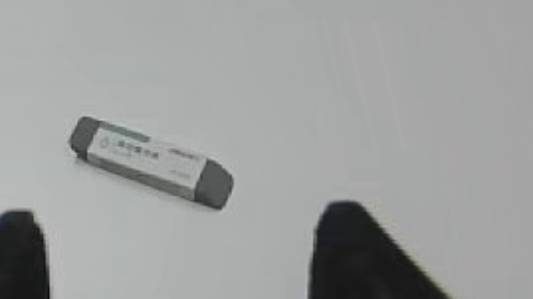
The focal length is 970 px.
Tip to tip, the eraser measures about 6.4 cm.
Edge to edge, the eraser spans 1.8 cm.
